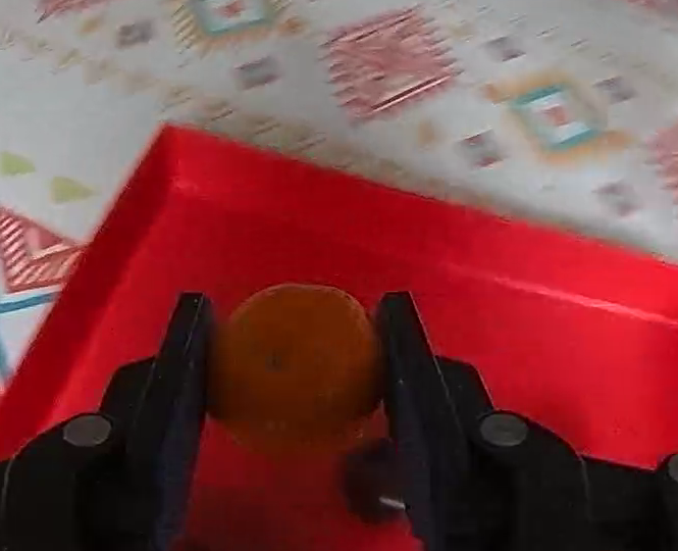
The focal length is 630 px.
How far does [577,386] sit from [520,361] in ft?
0.080

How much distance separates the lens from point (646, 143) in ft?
1.000

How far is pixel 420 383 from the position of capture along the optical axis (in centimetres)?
9.6

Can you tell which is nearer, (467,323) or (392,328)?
(392,328)

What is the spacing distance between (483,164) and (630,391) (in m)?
0.121

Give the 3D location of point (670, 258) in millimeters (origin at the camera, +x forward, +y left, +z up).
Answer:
(263, -153, 1)

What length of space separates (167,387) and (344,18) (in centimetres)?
28.3

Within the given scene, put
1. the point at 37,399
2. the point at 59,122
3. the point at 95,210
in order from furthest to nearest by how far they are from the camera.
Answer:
the point at 59,122 > the point at 95,210 > the point at 37,399

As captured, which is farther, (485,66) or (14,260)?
(485,66)

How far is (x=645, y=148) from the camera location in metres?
0.303

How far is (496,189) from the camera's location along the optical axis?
27.1 cm

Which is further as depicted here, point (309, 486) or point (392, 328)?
point (309, 486)

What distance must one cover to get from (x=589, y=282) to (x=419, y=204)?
0.076 meters

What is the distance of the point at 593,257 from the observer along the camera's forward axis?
0.218 meters

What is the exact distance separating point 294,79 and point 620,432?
215 mm

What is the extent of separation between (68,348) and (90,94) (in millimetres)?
139

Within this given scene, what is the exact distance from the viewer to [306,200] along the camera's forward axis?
8.95 inches

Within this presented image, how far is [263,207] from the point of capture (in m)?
0.236

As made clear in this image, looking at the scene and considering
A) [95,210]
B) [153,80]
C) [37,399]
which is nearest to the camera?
[37,399]

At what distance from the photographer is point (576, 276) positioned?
228 millimetres

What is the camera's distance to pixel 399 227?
0.227 meters

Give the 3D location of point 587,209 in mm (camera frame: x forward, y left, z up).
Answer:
(272, -114, 26)

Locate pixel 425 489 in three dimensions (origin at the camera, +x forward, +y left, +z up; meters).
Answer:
(0.082, -0.012, -0.030)
